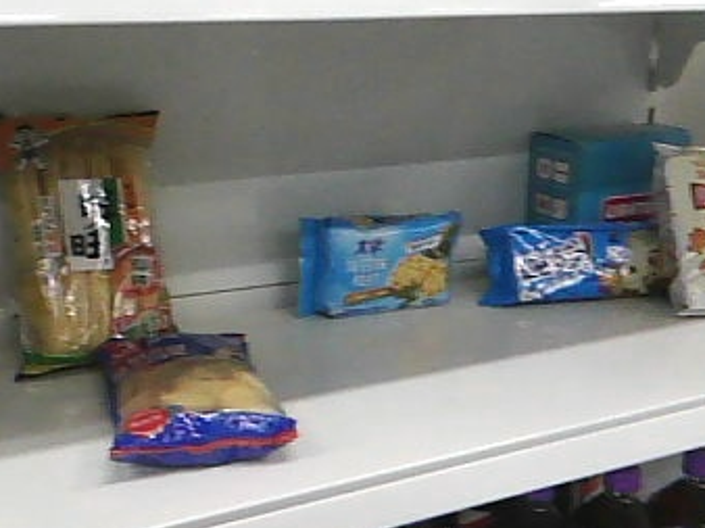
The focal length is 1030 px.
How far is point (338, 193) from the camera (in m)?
0.961
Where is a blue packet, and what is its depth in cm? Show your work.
Location: (366, 264)
Edges: (377, 215), (381, 310)
Size in the image = √((381 - 377)² + (310 - 215)²) = 95 px
Physical size ≈ 8.6 cm
Depth = focal length × physical size / size in the image = 1030 × 8.6 / 95 = 93.2 cm
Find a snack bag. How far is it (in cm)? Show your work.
Location: (74, 170)
Edges: (74, 117), (93, 355)
Size in the image = √((93 - 74)² + (355 - 117)²) = 239 px
Physical size ≈ 18.3 cm
Depth = focal length × physical size / size in the image = 1030 × 18.3 / 239 = 78.9 cm
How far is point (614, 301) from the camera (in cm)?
95.9
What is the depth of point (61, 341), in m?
0.786
